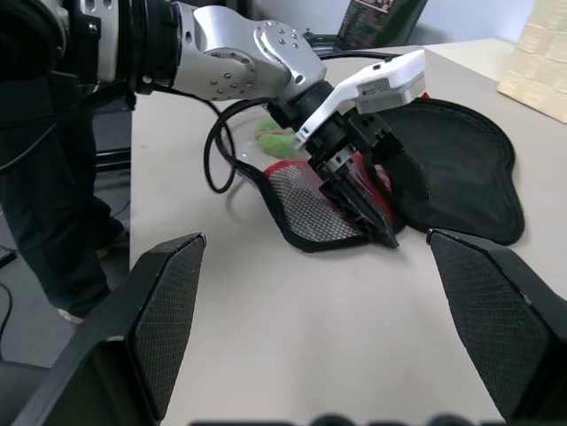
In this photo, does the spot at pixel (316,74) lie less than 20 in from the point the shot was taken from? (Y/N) Y
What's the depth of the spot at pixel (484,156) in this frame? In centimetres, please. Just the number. 38.3
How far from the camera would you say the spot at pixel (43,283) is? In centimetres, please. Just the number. 81.8
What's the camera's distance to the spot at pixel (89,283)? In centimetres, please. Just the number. 86.1
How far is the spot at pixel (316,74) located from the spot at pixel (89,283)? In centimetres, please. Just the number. 82.5
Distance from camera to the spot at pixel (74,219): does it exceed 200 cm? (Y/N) N
